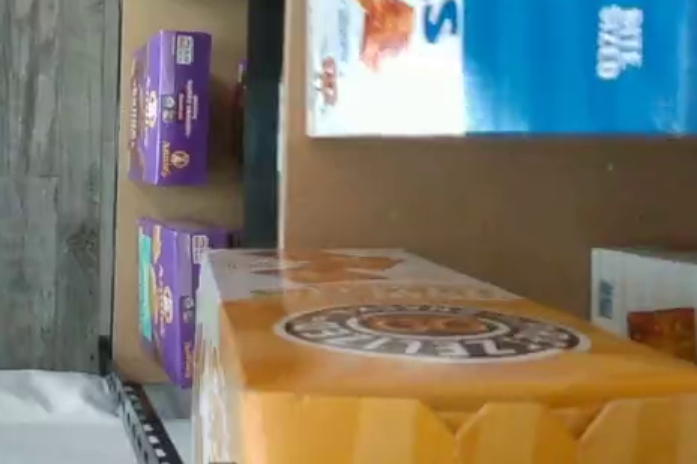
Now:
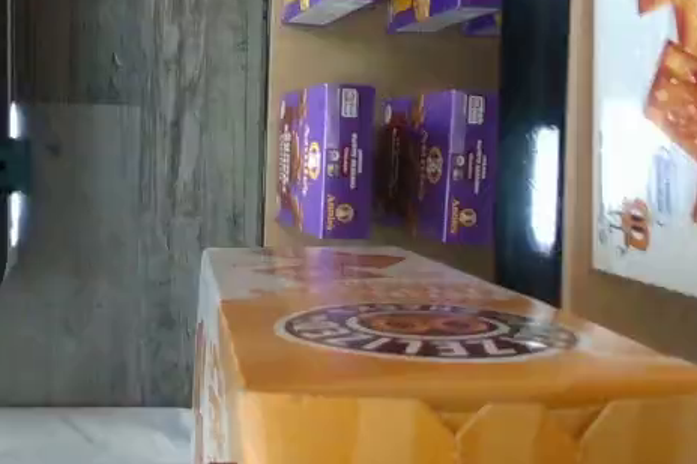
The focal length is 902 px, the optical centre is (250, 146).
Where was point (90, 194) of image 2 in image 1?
out of view
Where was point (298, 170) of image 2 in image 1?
[142, 122]
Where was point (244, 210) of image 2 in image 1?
[101, 172]
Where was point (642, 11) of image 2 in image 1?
out of view
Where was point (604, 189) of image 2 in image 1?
[312, 57]
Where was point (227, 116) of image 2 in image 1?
[83, 76]
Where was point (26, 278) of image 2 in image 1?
out of view
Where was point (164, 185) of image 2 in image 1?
[17, 145]
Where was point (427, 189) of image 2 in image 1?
hidden
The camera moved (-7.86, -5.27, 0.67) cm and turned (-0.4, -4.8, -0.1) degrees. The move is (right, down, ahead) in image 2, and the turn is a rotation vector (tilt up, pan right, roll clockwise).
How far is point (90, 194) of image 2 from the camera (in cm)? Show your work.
In image 1: out of view, so can't triangulate
Depth ~ 102.1 cm
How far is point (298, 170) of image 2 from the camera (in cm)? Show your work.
In image 1: (142, 122)
Lens distortion: small
With the camera's turn undone = (142, 122) rotated by (0.4, 4.8, 0.1) degrees = (218, 116)
Shift in x = 218 - 298 = -80 px
Pixels from centre = 218 - 250 = -32 px
Depth = (focal length * move right - pixels from centre * move ahead) / shift = (902 * (-7.86) - (-32) * 0.67) / (-80) = (-7089.72 - (-21.44)) / (-80) = -7068.28 / (-80) = 88.4 cm
